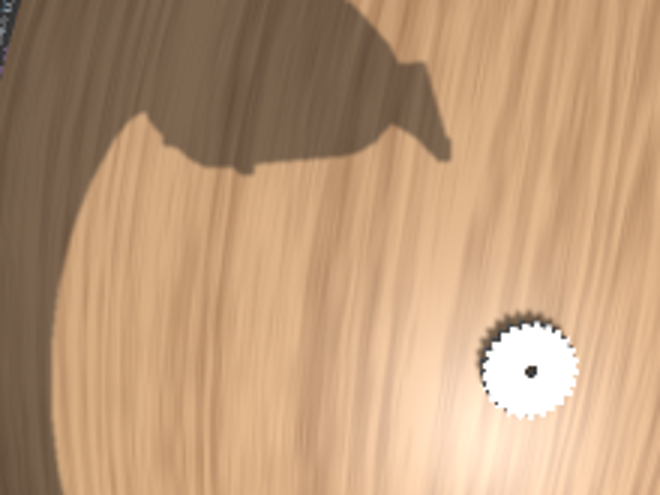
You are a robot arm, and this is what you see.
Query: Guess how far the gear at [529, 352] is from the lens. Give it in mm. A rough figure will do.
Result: ~295 mm
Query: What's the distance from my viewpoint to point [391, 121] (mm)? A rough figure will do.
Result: ~313 mm
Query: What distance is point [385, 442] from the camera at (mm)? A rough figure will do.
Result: ~321 mm
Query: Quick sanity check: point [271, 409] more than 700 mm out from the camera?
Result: No
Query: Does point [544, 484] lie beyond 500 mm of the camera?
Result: No
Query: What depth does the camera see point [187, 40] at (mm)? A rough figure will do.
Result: ~326 mm
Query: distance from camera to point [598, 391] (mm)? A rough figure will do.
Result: ~303 mm
